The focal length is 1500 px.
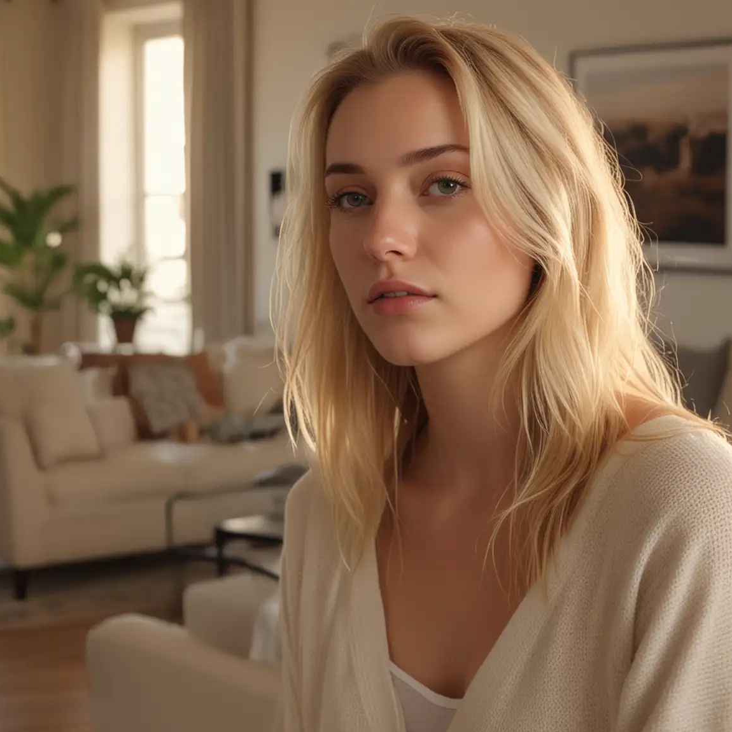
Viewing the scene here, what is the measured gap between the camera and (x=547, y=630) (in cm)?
123

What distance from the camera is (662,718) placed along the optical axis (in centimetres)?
113

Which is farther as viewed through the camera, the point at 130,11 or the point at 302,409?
the point at 130,11

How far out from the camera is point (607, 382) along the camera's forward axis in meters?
1.31

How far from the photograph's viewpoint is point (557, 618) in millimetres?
1228

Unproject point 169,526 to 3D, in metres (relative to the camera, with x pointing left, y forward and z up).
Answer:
(0.75, 5.70, -0.61)

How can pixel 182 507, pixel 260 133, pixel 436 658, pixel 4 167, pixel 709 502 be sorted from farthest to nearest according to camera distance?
pixel 4 167 → pixel 260 133 → pixel 182 507 → pixel 436 658 → pixel 709 502

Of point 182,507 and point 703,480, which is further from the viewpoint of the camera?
point 182,507

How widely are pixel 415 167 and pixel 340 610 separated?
0.43 metres

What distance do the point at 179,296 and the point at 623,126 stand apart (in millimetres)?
3895

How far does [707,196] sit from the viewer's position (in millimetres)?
6382

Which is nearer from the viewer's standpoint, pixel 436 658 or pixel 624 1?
pixel 436 658

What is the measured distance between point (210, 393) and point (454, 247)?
5764 mm

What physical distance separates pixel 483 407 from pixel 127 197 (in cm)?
903

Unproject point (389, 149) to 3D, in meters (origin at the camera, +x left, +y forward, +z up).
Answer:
(-0.02, 1.29, 0.19)

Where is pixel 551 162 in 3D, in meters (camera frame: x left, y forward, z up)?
(-0.16, 1.27, 0.17)

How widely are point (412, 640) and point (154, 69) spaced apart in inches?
354

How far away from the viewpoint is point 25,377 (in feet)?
19.6

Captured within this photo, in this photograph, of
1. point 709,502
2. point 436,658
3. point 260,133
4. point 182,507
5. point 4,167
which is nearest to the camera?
point 709,502

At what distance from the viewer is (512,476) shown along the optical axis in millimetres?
1376

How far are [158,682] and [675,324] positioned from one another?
4.14m

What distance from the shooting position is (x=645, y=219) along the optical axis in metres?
6.74

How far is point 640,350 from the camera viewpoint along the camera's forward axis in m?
1.36
